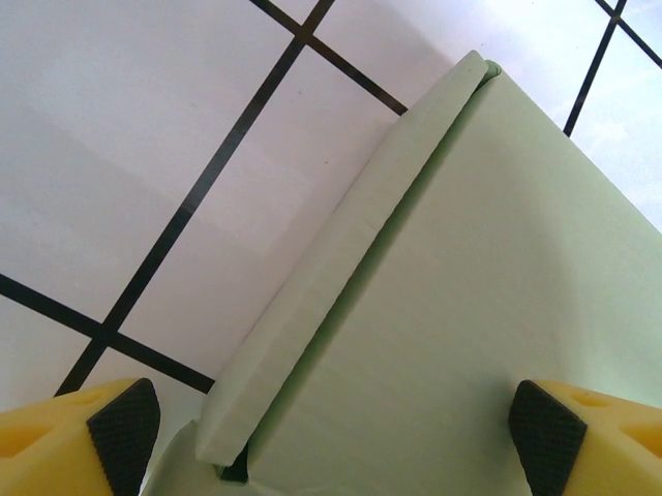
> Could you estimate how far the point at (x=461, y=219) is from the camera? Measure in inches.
3.4 in from the camera.
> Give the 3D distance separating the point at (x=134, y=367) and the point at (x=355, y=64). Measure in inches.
About 4.2 in, straight-line.
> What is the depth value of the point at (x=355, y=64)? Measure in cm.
The depth is 12.7 cm.
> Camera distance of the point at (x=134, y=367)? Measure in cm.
The depth is 10.1 cm.
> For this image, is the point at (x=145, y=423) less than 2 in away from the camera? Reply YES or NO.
NO
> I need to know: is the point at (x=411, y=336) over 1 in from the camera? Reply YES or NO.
YES
